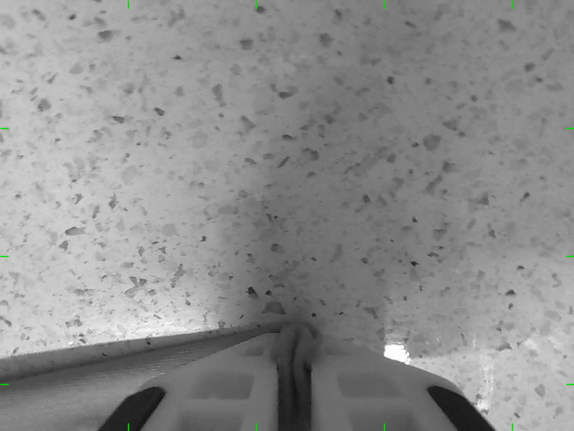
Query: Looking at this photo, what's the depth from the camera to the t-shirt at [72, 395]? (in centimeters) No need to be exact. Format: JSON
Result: {"result_cm": 10}
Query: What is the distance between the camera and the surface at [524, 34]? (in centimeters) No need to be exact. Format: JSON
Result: {"result_cm": 7}
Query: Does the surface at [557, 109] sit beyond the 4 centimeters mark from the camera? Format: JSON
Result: {"result": true}
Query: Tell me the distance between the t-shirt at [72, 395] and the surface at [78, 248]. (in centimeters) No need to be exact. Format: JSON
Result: {"result_cm": 4}
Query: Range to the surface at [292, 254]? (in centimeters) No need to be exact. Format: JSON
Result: {"result_cm": 9}
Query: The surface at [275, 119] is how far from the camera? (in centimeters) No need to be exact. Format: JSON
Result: {"result_cm": 8}
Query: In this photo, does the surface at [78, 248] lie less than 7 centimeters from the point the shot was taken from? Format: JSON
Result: {"result": false}
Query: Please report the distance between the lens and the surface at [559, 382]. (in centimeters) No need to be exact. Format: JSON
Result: {"result_cm": 9}
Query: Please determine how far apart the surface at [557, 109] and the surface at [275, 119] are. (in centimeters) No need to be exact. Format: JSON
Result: {"result_cm": 6}
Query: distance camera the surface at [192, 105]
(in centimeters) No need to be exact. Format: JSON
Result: {"result_cm": 8}
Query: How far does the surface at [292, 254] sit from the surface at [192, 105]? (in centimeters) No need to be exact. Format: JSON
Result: {"result_cm": 4}
